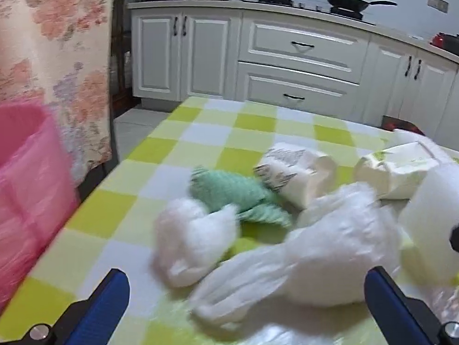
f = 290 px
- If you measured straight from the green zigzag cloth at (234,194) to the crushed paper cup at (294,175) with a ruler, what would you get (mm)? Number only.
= 50
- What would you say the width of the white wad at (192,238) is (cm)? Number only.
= 5.1
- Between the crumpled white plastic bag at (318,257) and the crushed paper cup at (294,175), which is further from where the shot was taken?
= crushed paper cup
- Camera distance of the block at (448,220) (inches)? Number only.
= 6.6
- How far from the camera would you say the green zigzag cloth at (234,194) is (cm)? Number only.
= 22.2
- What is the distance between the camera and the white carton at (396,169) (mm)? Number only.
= 246
